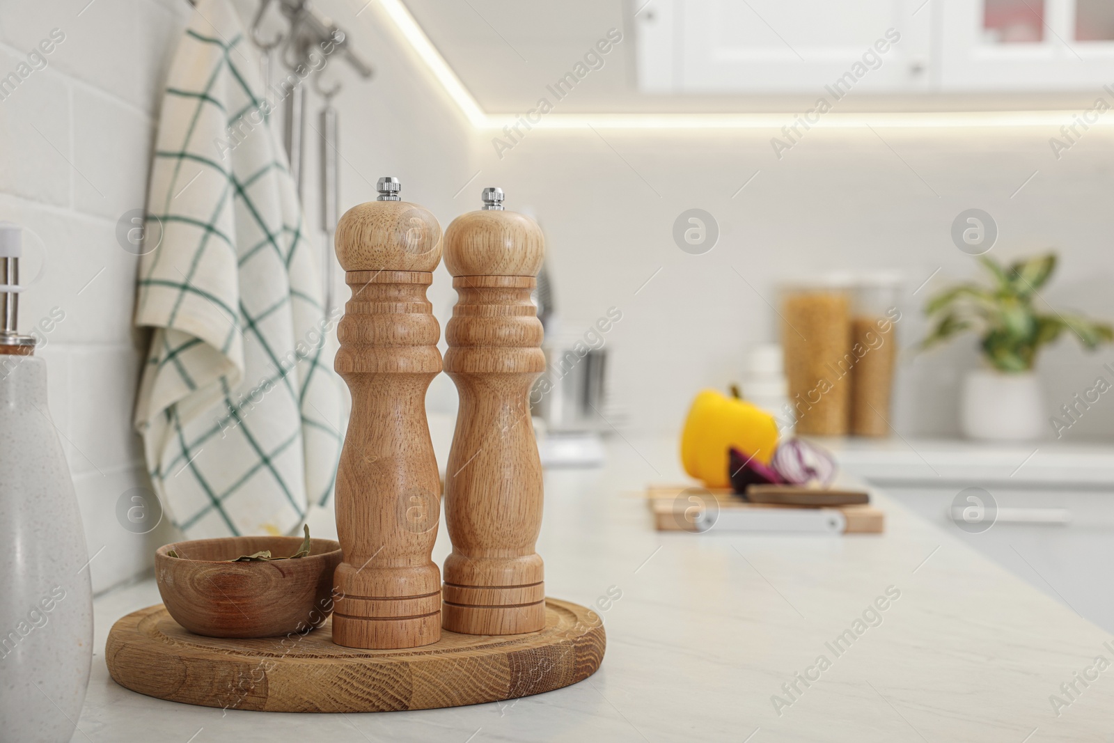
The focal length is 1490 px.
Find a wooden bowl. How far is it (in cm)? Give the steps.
Position in the image: (246, 586)
Edge pixels: (159, 586), (331, 586)
Span in the image = 331 − 159 = 172 px
Actual span ≈ 8.0 cm
Distance = focal length × actual span ÷ span in the image = 1490 × 8.0 ÷ 172 = 69.3 cm
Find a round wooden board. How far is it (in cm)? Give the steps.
Position in the image: (350, 670)
Edge pixels: (109, 670), (599, 661)
Span in the image = √((599 − 109)² + (670 − 661)²) = 490 px
Actual span ≈ 22.4 cm
Distance = focal length × actual span ÷ span in the image = 1490 × 22.4 ÷ 490 = 68.1 cm
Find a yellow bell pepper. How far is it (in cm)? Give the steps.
Position in the image: (722, 434)
Edge pixels: (681, 457), (770, 414)
Span in the image = √((770 − 681)² + (457 − 414)²) = 99 px
Actual span ≈ 9.0 cm
Distance = focal length × actual span ÷ span in the image = 1490 × 9.0 ÷ 99 = 135.5 cm
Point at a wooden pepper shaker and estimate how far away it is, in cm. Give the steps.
Position in the image: (387, 429)
Edge pixels: (387, 646), (390, 178)
Span in the image = √((390 − 387)² + (646 − 178)²) = 468 px
Actual span ≈ 21.4 cm
Distance = focal length × actual span ÷ span in the image = 1490 × 21.4 ÷ 468 = 68.1 cm
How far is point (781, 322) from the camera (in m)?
2.241
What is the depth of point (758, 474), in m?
1.295
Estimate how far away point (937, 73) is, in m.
1.941
